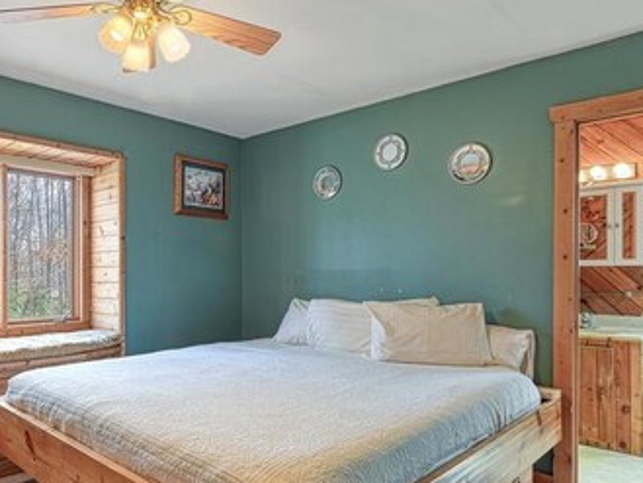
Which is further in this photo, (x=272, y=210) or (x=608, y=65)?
(x=272, y=210)

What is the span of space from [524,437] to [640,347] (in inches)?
67.6

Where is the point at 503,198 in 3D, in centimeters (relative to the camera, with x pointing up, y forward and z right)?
(24, 333, 104)

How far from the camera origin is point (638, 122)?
4.40 m

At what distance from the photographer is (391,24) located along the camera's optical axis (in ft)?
8.87

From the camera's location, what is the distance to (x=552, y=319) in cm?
311

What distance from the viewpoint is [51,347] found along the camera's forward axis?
9.60 ft

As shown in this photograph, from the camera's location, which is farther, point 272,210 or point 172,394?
point 272,210

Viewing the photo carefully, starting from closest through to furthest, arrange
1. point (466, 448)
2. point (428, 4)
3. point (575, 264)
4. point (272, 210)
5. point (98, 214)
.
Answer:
1. point (466, 448)
2. point (428, 4)
3. point (575, 264)
4. point (98, 214)
5. point (272, 210)

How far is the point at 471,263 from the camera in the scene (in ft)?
11.2

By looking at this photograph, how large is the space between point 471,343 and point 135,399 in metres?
1.93

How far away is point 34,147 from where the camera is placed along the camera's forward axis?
3.13 metres

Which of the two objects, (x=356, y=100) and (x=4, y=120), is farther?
(x=356, y=100)

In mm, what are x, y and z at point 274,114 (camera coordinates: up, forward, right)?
(980, 4094, -412)

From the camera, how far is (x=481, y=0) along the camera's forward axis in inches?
100

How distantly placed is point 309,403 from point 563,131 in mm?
2127

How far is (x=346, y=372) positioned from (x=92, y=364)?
1.38 metres

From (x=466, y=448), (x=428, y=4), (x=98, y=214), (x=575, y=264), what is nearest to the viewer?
(x=466, y=448)

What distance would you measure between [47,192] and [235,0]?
2.11 metres

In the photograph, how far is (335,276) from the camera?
405cm

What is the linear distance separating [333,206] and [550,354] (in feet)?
5.93

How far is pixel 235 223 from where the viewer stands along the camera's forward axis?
15.1 ft

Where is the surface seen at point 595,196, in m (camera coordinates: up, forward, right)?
(0.32, 4.49, 2.07)
